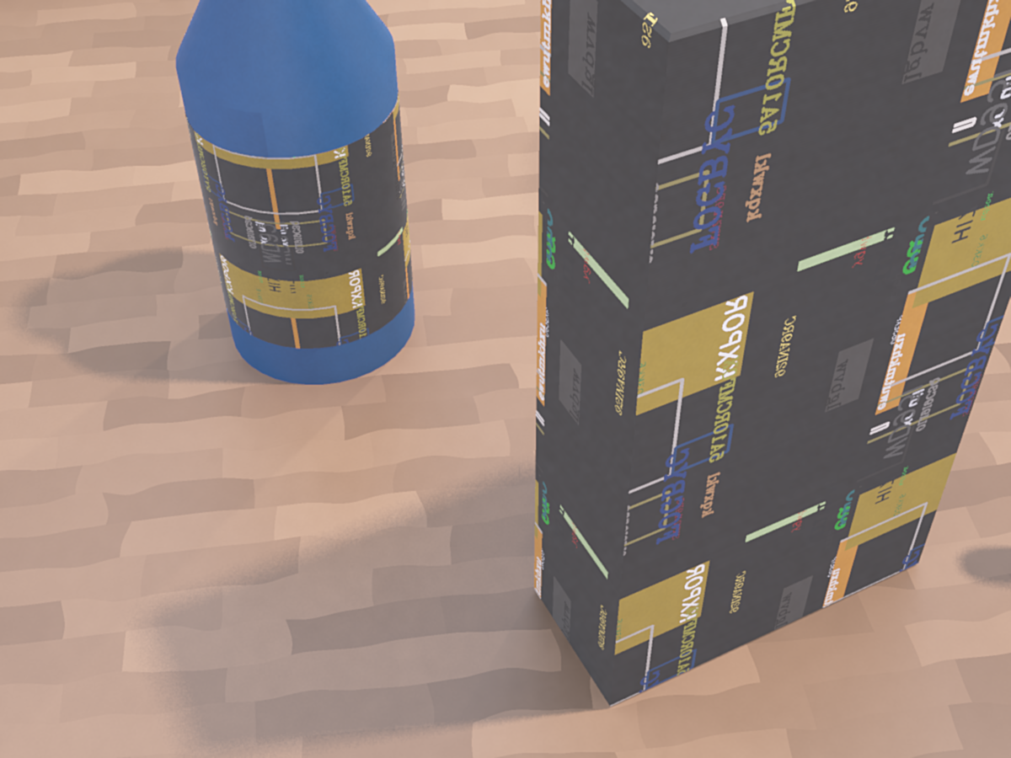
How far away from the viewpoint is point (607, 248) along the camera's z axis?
9.07 inches

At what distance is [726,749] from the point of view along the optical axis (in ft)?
1.00

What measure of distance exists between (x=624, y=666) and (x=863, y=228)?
12.0cm

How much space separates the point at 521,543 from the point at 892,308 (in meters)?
0.13

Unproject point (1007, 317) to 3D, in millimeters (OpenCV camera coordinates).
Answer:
(157, -19, 412)

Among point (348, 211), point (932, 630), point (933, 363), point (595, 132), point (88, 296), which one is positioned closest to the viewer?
point (595, 132)

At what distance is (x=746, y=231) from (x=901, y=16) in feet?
0.14

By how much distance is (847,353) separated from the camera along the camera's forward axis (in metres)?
0.26

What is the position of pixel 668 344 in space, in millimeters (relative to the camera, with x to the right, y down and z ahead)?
(29, -6, 234)

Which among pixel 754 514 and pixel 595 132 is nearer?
pixel 595 132

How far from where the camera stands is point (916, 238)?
24.9cm

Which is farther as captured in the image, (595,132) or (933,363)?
(933,363)

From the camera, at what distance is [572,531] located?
0.30 meters

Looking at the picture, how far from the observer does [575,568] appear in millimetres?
304

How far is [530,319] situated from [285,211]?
0.316ft

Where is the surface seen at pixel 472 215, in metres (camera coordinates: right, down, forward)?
(-0.011, -0.056, 0.451)

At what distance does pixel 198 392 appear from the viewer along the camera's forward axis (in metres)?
0.39

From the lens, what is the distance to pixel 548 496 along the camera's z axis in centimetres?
30.3

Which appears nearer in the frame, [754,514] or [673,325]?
[673,325]

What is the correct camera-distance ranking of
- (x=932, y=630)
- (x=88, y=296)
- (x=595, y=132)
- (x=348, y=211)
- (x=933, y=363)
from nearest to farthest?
1. (x=595, y=132)
2. (x=933, y=363)
3. (x=932, y=630)
4. (x=348, y=211)
5. (x=88, y=296)

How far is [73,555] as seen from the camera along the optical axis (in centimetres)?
34.8

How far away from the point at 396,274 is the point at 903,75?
0.634ft

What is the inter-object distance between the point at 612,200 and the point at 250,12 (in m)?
0.14
